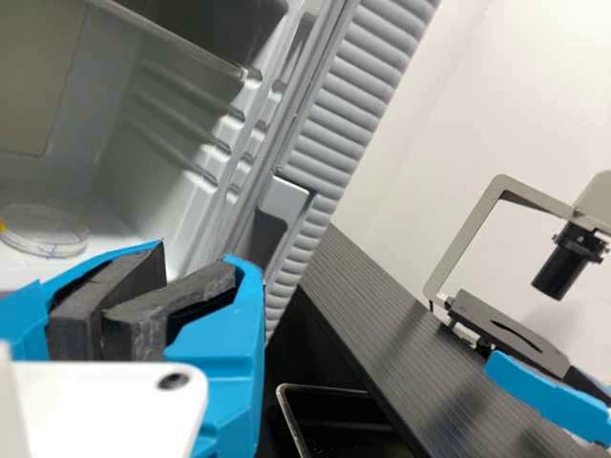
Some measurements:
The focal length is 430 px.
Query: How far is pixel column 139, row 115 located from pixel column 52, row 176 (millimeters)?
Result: 79
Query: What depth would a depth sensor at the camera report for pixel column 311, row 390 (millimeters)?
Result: 517
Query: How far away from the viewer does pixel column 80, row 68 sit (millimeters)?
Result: 297
